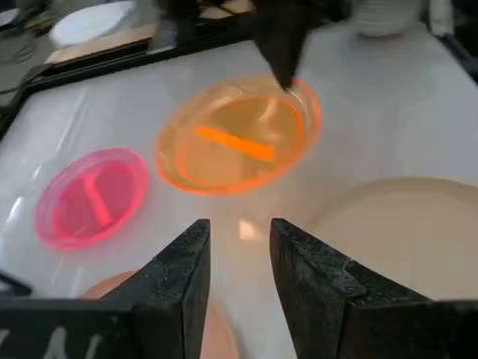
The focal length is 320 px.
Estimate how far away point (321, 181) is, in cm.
34.0
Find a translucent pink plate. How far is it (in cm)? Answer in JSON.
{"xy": [94, 194], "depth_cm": 42.4}
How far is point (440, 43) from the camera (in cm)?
42.7
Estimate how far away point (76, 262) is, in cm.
36.4
